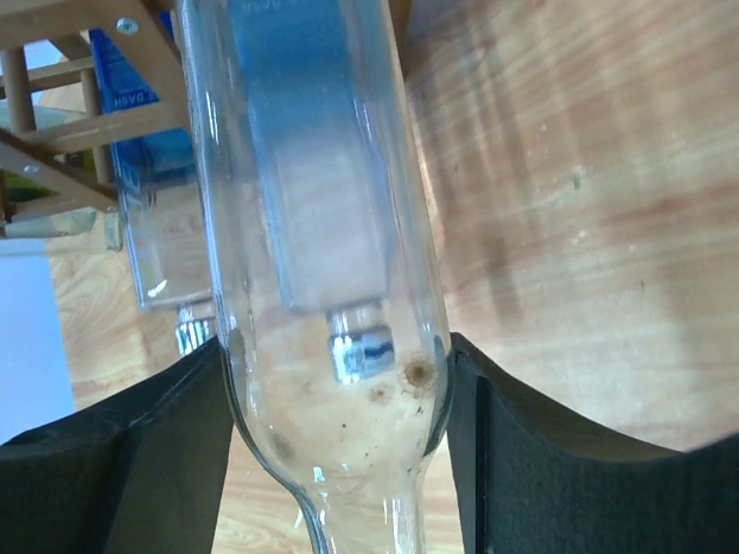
Work out how far the surface at (x=154, y=477) is from the surface at (x=541, y=316).
A: 30.4 inches
B: 8.3 inches
C: 58.4 inches
D: 15.9 inches
B
the depth at the surface at (x=154, y=477)?
A: 6.5 inches
B: 3.2 inches
B
Compute the depth of the surface at (x=541, y=316) in camera coordinates.
A: 10.0 inches
B: 18.0 inches
A
Determine whether the surface at (x=586, y=81) is positioned farther from the camera than the surface at (x=434, y=379).
A: Yes
B: No
A
Which is farther out, the surface at (x=127, y=324) or the surface at (x=323, y=243)?
A: the surface at (x=323, y=243)
B: the surface at (x=127, y=324)
B
The surface at (x=346, y=147): less than 3.1 inches from camera?
A: Yes
B: No
B
